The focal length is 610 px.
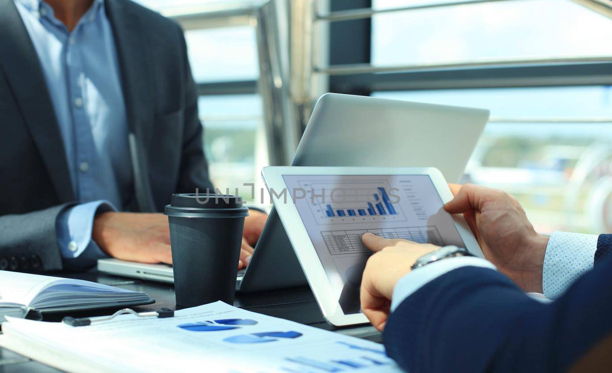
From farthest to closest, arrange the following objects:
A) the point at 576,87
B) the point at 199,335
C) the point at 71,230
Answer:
the point at 576,87 → the point at 71,230 → the point at 199,335

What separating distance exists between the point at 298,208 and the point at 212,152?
2.72m

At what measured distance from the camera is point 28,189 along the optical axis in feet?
4.18

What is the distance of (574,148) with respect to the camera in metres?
3.86

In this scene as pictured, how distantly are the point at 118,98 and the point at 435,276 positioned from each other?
3.74ft

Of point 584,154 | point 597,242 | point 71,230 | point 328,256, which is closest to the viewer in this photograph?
point 328,256

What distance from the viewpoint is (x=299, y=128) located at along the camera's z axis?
1.87 m

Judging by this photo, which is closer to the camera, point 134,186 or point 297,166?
point 297,166

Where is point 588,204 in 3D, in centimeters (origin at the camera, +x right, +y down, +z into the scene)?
(202, 13, 442)

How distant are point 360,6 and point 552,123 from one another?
1200mm

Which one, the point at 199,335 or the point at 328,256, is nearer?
the point at 199,335

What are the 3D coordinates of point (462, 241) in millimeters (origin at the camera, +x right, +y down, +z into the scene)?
(200, 71, 785)

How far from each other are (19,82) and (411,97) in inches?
55.7

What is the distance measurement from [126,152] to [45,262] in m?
0.54

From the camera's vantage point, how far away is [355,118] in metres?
0.74

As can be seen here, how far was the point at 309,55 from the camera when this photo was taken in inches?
69.6

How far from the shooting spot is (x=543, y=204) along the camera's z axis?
4063 mm

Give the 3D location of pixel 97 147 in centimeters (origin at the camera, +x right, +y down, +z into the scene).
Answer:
(-48, -9, 141)

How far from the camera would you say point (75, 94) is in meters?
1.38

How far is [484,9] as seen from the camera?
2401 millimetres

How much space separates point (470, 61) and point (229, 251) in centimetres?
113

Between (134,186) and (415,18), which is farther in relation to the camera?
(415,18)

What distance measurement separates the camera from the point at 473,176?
163cm
